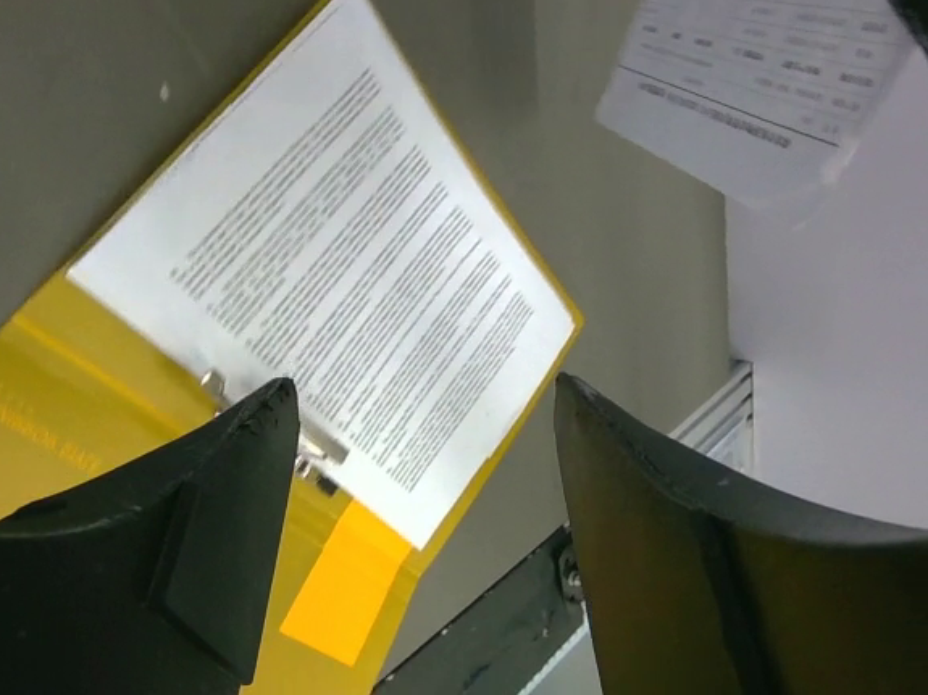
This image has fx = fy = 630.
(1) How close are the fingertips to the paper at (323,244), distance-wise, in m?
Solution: Measured at the fingertips, my distance to the paper at (323,244) is 0.224 m.
